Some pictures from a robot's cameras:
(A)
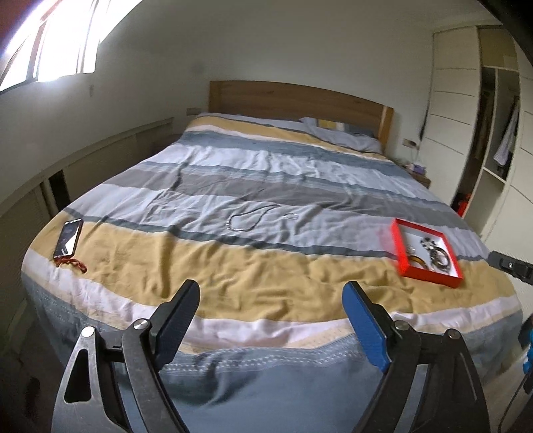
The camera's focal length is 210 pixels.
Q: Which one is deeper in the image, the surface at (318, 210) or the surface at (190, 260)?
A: The farther one is the surface at (318, 210).
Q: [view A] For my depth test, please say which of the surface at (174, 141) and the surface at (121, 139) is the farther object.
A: The surface at (174, 141), by depth.
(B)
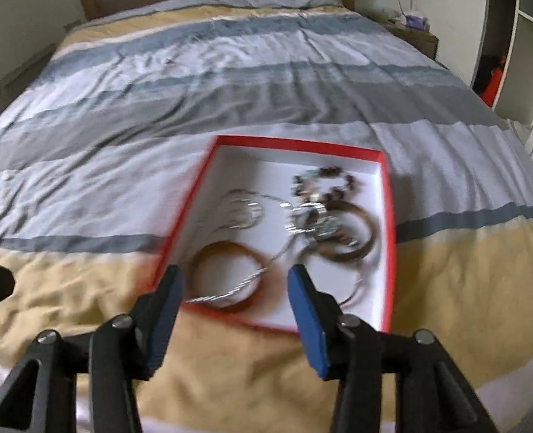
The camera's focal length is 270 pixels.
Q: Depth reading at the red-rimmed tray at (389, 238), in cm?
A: Around 22.8 centimeters.
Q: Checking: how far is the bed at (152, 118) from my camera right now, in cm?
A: Looks like 41.8 centimeters.
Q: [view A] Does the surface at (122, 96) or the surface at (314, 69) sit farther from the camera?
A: The surface at (314, 69) is the more distant one.
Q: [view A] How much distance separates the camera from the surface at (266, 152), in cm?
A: It's 104.4 centimeters away.
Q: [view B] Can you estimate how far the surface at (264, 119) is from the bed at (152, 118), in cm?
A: About 20.3 centimeters.
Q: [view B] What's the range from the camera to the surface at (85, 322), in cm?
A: It's 20.8 centimeters away.
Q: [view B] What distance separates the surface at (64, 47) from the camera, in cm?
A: Estimated at 92.4 centimeters.
